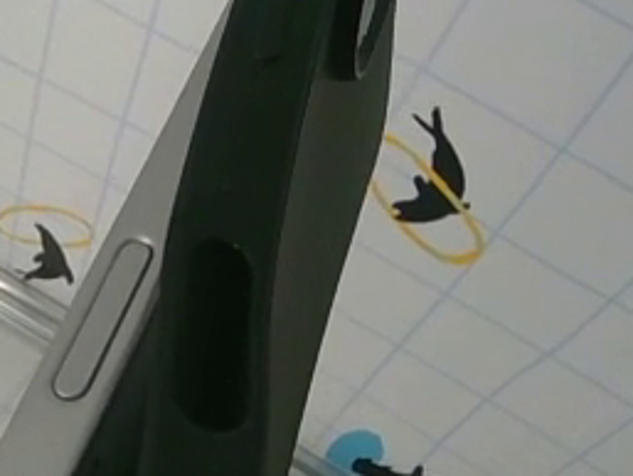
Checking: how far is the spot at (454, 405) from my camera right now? 747 millimetres
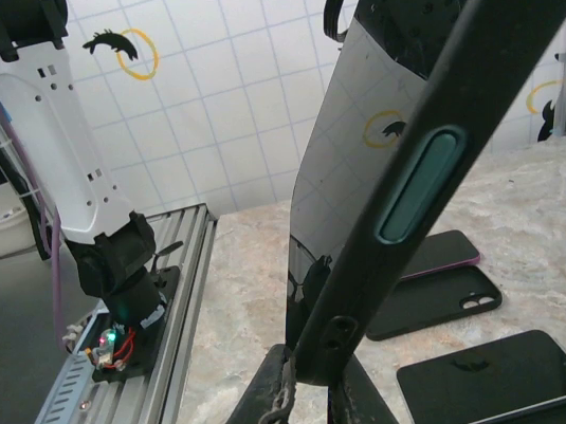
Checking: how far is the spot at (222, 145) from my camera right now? 773 millimetres
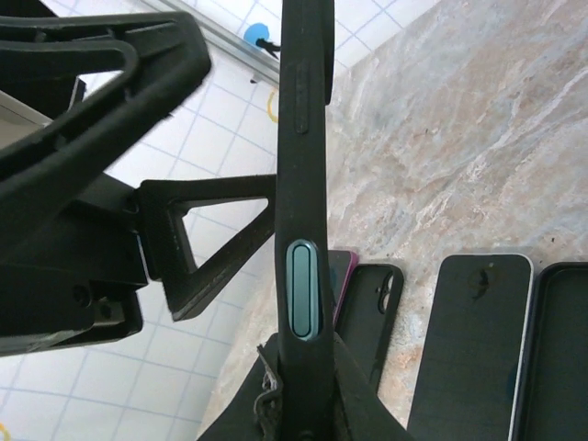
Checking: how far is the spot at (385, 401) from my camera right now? 280 millimetres
